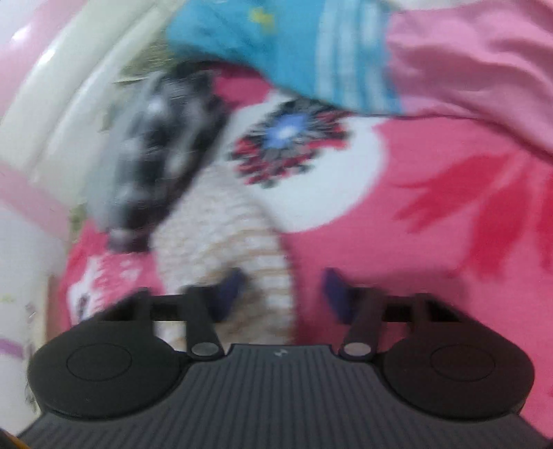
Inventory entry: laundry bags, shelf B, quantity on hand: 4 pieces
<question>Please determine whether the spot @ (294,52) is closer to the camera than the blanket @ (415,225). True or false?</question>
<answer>False.</answer>
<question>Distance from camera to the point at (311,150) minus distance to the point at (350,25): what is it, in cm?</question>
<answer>6.2</answer>
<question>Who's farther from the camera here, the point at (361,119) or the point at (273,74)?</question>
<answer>point at (273,74)</answer>
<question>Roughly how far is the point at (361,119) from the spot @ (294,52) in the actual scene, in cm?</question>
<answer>8.7</answer>
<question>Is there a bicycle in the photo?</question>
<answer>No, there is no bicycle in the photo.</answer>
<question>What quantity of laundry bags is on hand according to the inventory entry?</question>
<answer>4 pieces</answer>
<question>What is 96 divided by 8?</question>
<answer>96 divided by 8 is 12.</answer>
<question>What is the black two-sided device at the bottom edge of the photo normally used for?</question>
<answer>gripping and picking up objects</answer>
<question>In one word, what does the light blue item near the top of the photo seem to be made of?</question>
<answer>fabric</answer>
